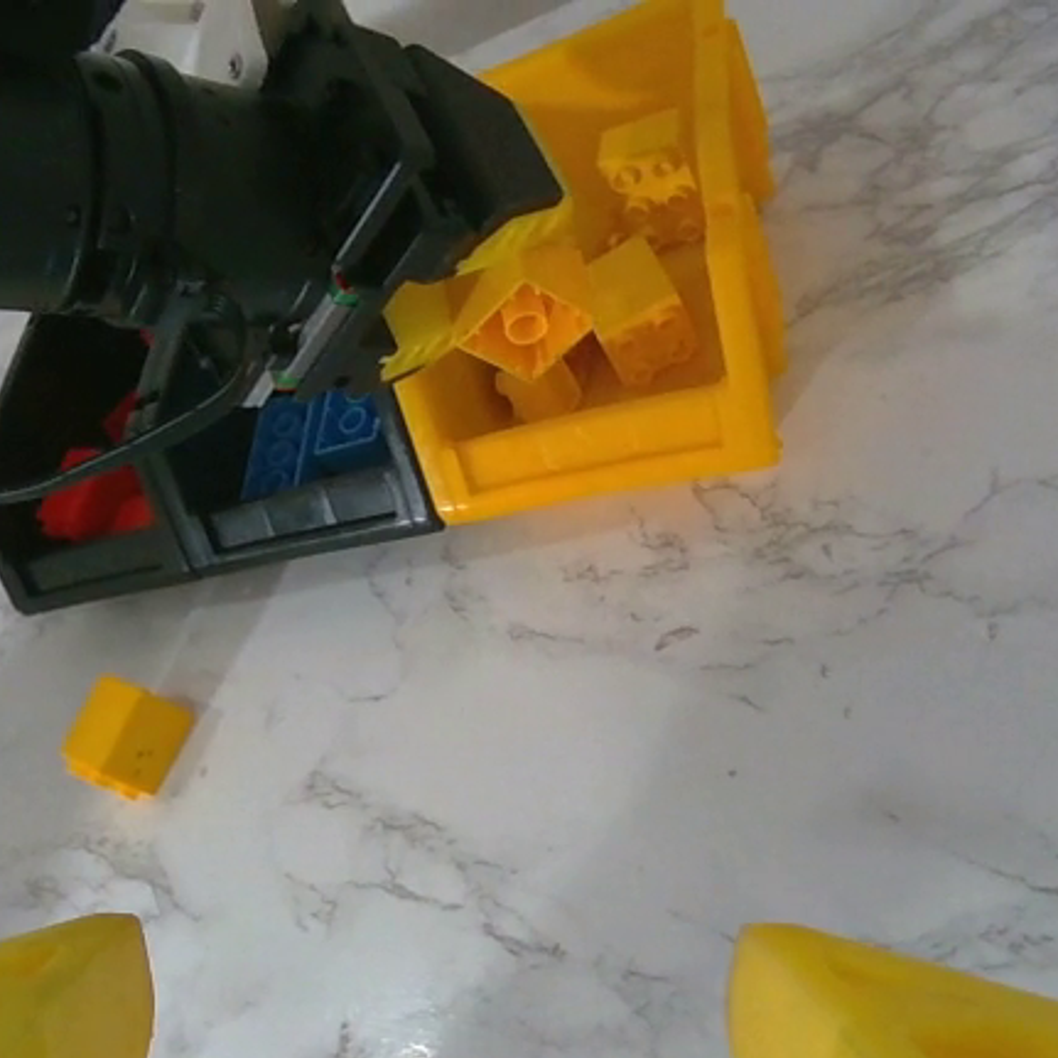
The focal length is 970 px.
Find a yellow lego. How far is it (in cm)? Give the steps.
Position in the image: (126, 737)
Endpoints: (102, 787), (150, 692)
Apparent size = √((150 − 102)² + (787 − 692)²) = 106 px
Physical size ≈ 4.2 cm
Depth = focal length × physical size / apparent size = 970 × 4.2 / 106 = 38.4 cm
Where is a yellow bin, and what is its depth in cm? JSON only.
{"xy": [661, 72], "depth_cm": 36.2}
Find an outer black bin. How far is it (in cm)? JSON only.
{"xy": [77, 366], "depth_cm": 50.9}
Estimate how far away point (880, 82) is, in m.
0.382
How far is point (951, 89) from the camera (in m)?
0.363
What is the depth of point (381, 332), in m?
0.275
